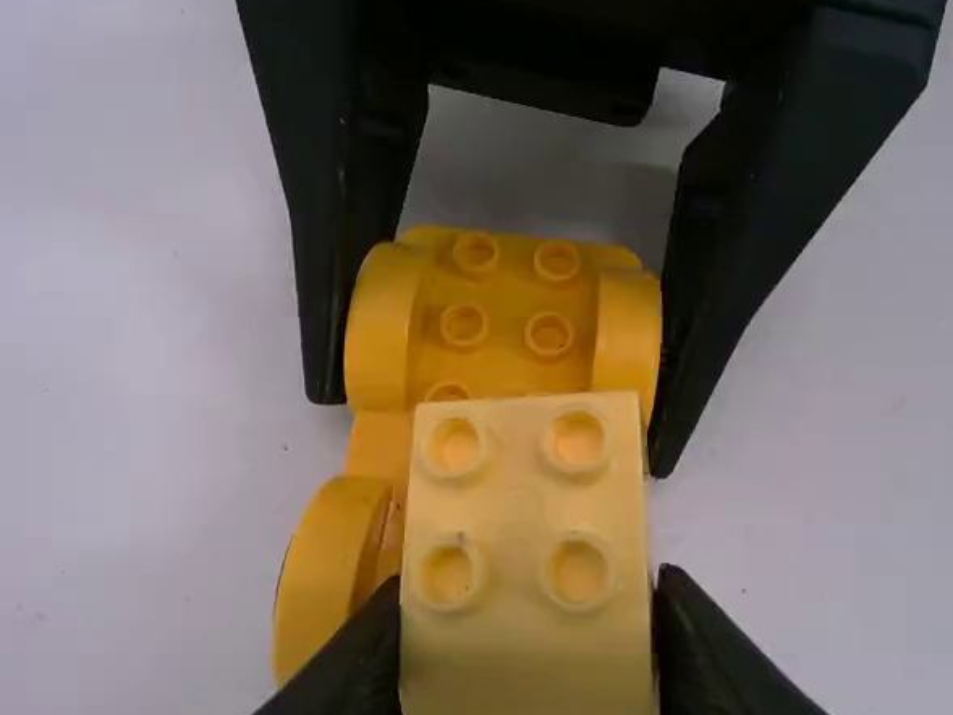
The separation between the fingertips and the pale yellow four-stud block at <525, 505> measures 2.2 cm.
